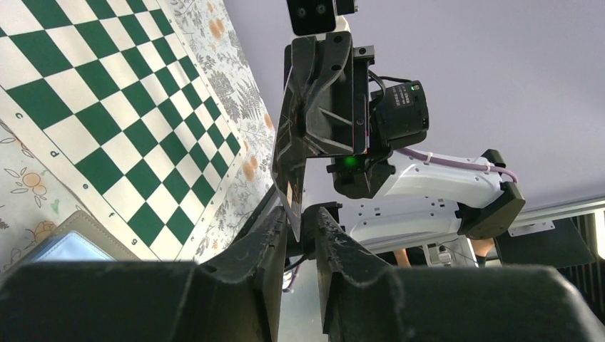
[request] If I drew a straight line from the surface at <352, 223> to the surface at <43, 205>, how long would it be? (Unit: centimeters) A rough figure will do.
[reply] They're about 41 cm apart.
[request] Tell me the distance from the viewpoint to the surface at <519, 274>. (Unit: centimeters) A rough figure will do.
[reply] It's about 3 cm away.
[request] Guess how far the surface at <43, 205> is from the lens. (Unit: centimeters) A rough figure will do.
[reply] Around 25 cm.
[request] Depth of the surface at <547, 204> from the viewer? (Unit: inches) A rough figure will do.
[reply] I'd say 31 in.
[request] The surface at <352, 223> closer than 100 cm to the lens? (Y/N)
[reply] Y
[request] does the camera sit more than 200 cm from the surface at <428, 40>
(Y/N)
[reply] N
